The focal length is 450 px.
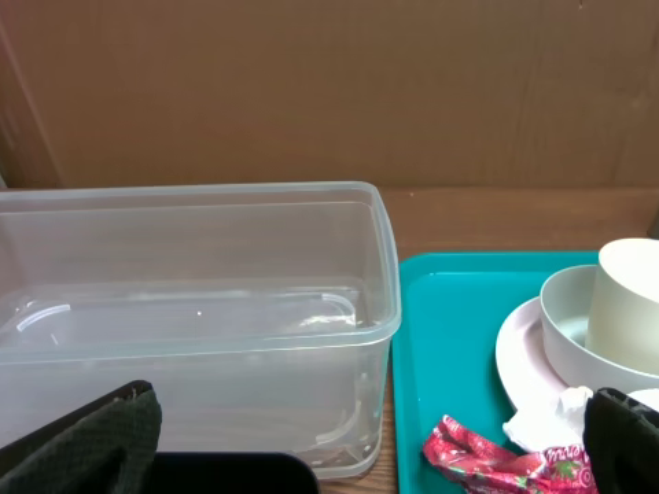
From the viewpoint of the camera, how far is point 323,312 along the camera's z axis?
38.3 centimetres

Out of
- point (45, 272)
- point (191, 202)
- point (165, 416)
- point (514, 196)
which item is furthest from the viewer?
point (514, 196)

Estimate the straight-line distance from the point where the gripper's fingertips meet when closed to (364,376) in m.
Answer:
0.143

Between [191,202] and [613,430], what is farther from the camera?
[191,202]

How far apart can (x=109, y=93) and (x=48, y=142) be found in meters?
0.123

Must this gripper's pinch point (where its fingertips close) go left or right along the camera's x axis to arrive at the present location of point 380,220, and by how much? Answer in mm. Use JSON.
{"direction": "right", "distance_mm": 26}

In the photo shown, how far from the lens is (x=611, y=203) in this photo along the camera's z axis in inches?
20.98

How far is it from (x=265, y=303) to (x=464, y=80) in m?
0.364

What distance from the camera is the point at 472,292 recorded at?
1.286 ft

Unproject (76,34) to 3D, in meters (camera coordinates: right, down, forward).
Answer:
(-0.304, -0.256, 0.568)

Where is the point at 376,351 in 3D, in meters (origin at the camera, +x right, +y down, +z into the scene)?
(0.023, 0.051, 0.217)

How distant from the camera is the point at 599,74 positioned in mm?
512

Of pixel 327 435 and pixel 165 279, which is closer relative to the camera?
pixel 327 435

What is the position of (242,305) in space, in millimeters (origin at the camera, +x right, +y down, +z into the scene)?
(-75, 51, 400)

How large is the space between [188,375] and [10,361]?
80 millimetres

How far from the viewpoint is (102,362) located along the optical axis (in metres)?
0.222

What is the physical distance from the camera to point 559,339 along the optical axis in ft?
0.890

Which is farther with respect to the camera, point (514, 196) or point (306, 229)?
point (514, 196)

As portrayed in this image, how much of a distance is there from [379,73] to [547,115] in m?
0.221

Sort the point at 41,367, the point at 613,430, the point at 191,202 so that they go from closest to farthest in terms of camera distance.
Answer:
the point at 613,430, the point at 41,367, the point at 191,202

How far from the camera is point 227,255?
0.404 metres

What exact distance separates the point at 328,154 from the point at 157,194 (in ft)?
0.938

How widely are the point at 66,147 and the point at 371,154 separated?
41.9cm

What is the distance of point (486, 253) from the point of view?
0.419 metres

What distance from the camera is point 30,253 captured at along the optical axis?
39.1 centimetres

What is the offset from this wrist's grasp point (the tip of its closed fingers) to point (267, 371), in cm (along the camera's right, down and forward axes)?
(-4.0, 2.9, 13.4)

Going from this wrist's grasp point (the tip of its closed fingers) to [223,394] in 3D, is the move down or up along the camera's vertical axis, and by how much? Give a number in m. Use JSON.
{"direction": "down", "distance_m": 0.045}
